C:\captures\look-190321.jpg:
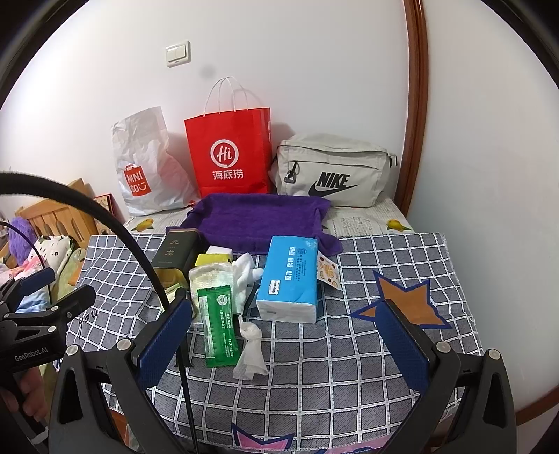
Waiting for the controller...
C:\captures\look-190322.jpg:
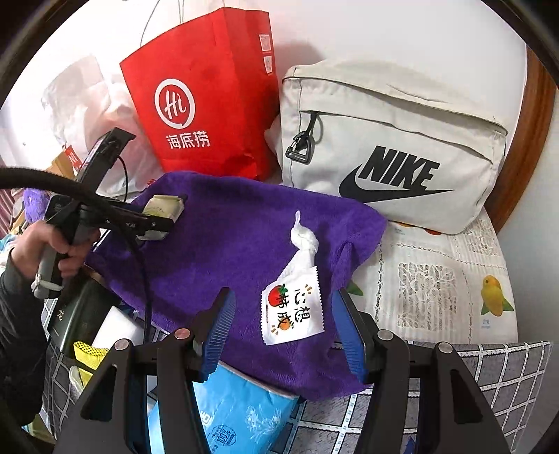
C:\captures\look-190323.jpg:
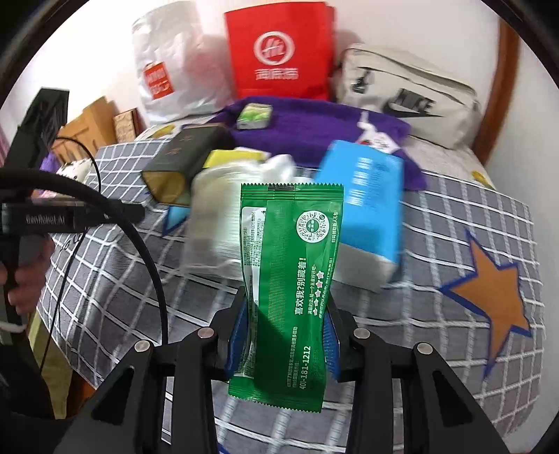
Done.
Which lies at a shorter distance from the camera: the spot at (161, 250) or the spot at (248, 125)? spot at (161, 250)
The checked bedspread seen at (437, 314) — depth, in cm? 15.5
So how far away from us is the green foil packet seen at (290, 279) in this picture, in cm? 10.1
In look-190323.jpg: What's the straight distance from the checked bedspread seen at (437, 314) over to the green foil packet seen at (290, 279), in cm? 16.0
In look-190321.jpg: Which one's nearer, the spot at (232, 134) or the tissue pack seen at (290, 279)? tissue pack seen at (290, 279)
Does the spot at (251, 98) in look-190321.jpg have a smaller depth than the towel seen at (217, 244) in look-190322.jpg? No.
